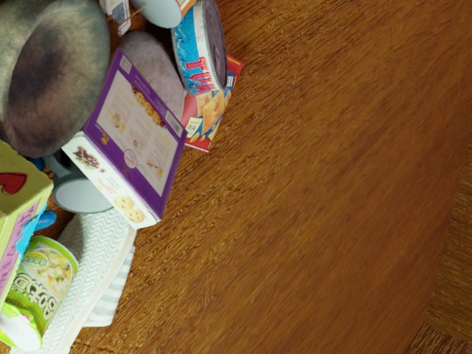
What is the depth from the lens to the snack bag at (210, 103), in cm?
128.5
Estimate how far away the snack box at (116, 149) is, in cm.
98.5
